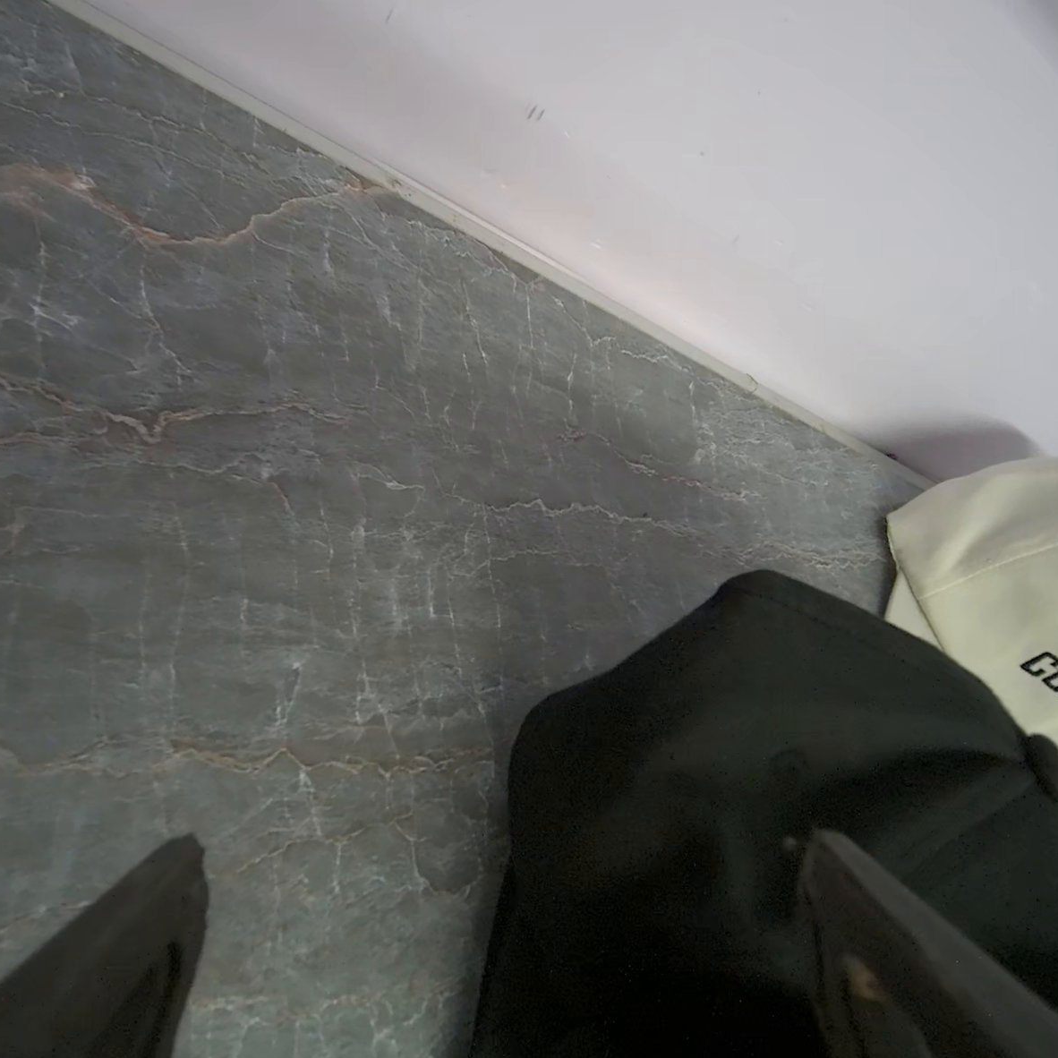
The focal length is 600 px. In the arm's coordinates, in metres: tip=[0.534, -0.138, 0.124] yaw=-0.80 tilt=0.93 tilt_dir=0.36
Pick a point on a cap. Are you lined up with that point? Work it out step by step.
Cap: pixel (1051, 584)
Spot straight below the gripper: (324, 824)
Error right in the picture ≈ 0.339 m
Error up in the picture ≈ 0.097 m
Picture right, in the arm's axes = (cos(yaw), sin(yaw)) = (cos(-0.80), sin(-0.80)) = (0.697, -0.717)
Picture up, in the arm's axes = (-sin(yaw), cos(yaw)) = (0.717, 0.697)
Move = error right × picture right + error up × picture up = 0.339 × (0.697, -0.717) + 0.097 × (0.717, 0.697) = (0.306, -0.175) m
Goal = tip + move = (0.534, -0.138) + (0.306, -0.175) = (0.840, -0.313) m
Length of the move = √(0.306² + (-0.175)²) = 0.353 m
Lined up (within 0.02 m)? 0.353 ≥ 0.02, so no
